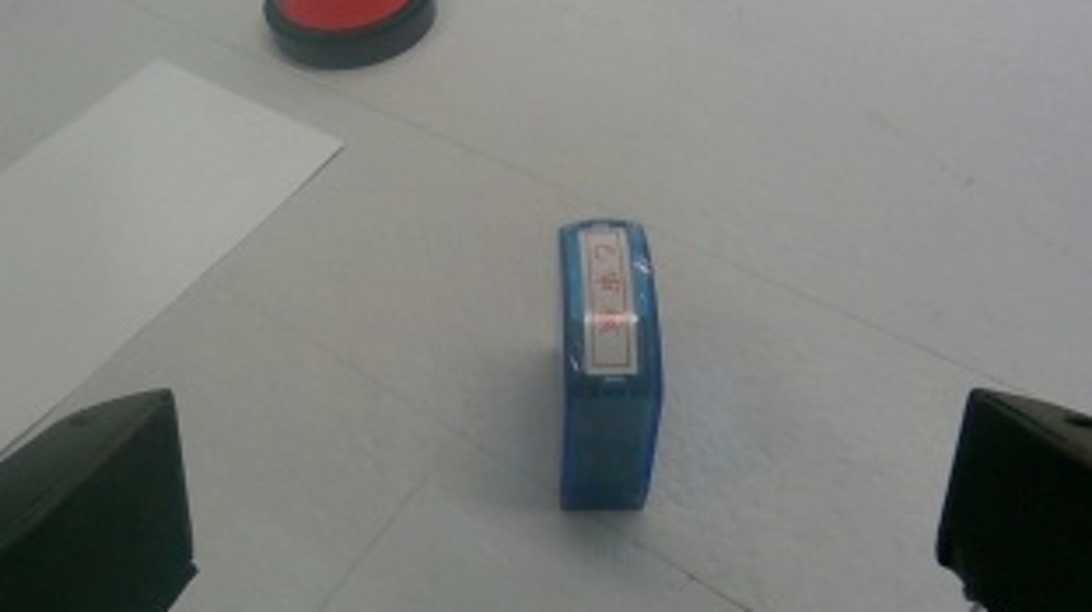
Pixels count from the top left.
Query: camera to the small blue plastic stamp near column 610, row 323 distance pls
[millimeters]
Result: 151 millimeters
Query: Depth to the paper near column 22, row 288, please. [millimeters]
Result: 249 millimeters
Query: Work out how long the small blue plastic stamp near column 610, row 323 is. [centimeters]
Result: 7 centimeters
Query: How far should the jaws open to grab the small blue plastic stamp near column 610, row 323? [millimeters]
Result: 18 millimeters
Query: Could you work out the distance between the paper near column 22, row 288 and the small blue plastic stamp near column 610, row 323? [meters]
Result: 0.20 meters
